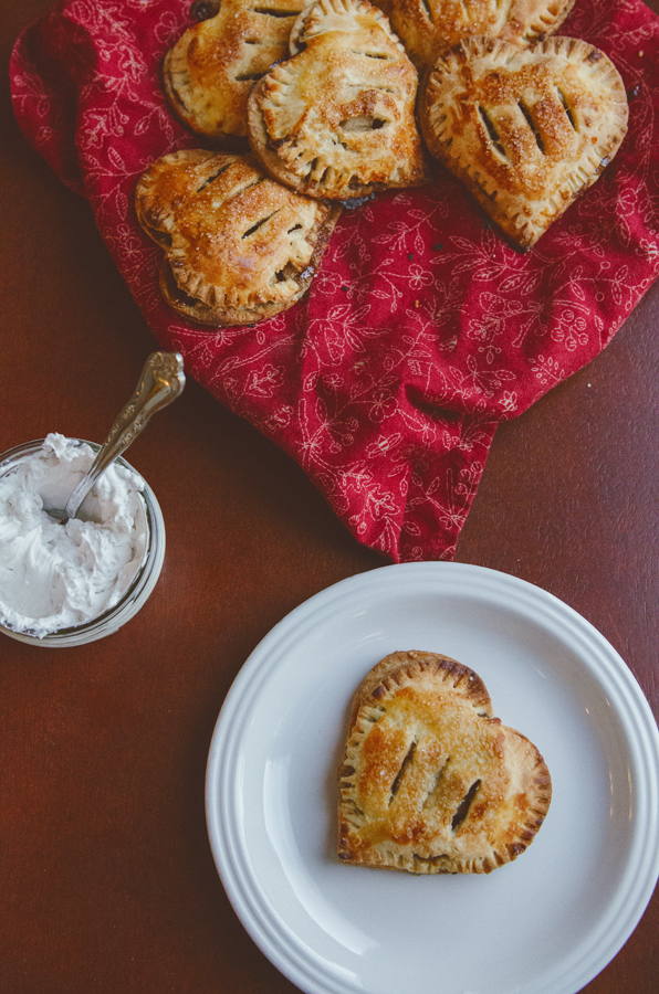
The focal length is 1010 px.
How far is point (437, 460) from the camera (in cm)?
43.8
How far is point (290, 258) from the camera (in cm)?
41.8
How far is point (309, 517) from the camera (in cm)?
44.0
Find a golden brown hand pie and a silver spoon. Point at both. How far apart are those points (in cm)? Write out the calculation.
Golden brown hand pie: at (436, 773), depth ≈ 40.2 cm
Silver spoon: at (131, 421), depth ≈ 37.1 cm
Difference across the image ≈ 18.0 cm
Depth difference = 40.2 - 37.1 = 3.1 cm
Total distance = √(difference across the image² + depth difference²) = √(18.0² + 3.1²) = 18.3 cm
